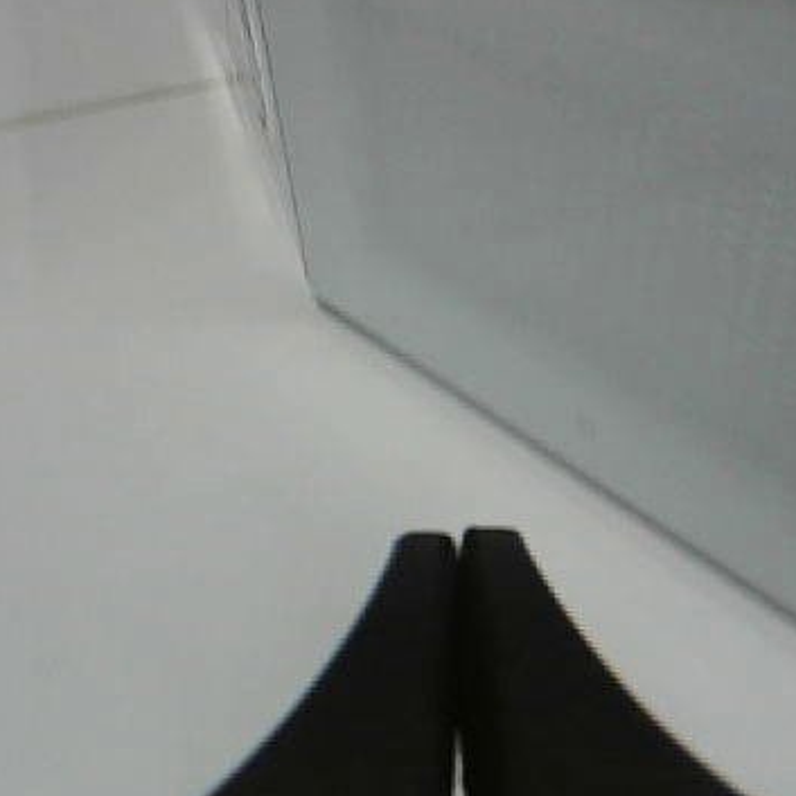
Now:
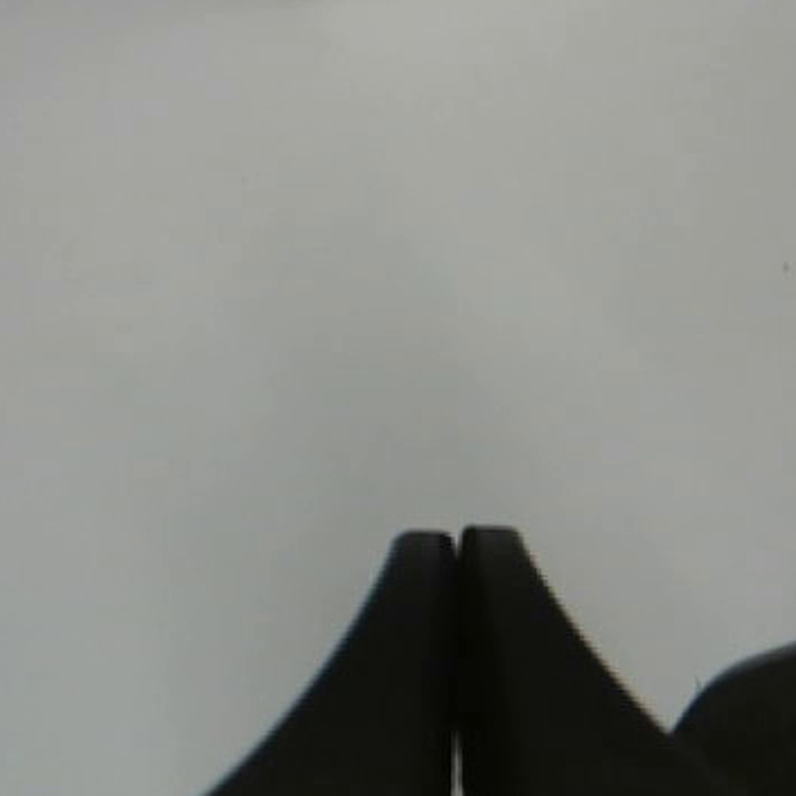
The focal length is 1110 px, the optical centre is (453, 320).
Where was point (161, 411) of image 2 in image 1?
[232, 716]
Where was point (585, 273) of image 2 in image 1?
[620, 571]
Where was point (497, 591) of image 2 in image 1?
on the gripper
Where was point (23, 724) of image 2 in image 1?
out of view
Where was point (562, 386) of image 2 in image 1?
hidden
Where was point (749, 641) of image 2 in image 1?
out of view
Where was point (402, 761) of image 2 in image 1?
on the gripper
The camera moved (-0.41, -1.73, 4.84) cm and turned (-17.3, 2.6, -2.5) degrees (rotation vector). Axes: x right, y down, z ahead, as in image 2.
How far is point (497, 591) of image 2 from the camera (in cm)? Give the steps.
Match in image 1: it moves with the camera, so can't triangulate
Depth ≈ 10.1 cm
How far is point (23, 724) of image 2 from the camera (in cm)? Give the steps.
Match in image 1: out of view, so can't triangulate
Depth ≈ 32.7 cm
